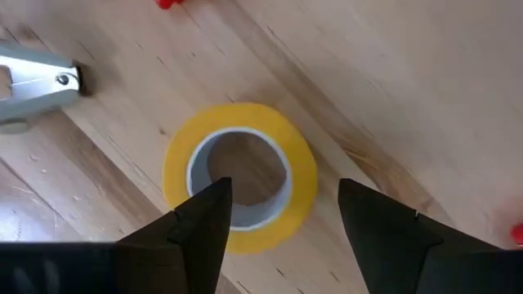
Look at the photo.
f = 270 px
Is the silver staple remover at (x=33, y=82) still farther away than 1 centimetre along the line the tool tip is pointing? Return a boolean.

true

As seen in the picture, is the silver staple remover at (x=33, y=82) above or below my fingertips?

The silver staple remover at (x=33, y=82) appears above the fingertips in the picture.

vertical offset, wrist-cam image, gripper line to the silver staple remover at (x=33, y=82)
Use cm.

4.4 centimetres up in the tool frame.

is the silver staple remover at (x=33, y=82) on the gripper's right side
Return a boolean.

false

